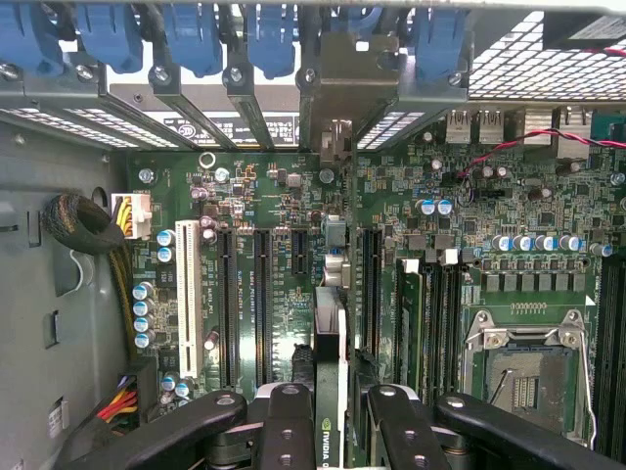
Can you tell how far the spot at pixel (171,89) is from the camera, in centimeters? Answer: Approx. 10.6 centimeters.
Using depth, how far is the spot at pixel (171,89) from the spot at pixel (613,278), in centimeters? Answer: Approx. 25.6 centimeters.
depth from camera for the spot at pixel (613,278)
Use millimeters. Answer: Approx. 225 millimeters.
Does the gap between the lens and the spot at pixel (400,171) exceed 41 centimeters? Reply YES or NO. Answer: NO.
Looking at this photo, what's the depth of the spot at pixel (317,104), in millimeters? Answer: Approx. 118 millimeters.
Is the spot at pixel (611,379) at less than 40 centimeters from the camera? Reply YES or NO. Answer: YES.
